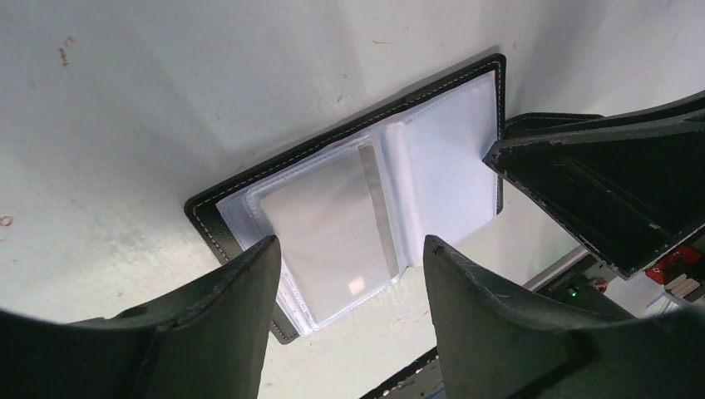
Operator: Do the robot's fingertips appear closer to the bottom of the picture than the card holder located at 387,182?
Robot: yes
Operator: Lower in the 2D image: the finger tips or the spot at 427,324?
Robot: the spot at 427,324
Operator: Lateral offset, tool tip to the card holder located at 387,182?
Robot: right by 0.018 m
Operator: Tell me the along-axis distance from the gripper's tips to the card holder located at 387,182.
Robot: 0.036 m
